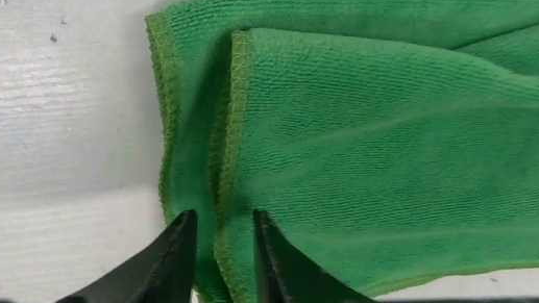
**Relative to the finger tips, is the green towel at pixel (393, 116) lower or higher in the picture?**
The green towel at pixel (393, 116) is higher in the picture.

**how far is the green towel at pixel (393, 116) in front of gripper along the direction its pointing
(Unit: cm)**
The green towel at pixel (393, 116): 3.0 centimeters.

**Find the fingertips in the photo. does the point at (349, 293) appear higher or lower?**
In the photo, the point at (349, 293) appears lower than the fingertips.

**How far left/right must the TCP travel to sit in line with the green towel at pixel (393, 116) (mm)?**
From here, 63 millimeters right.

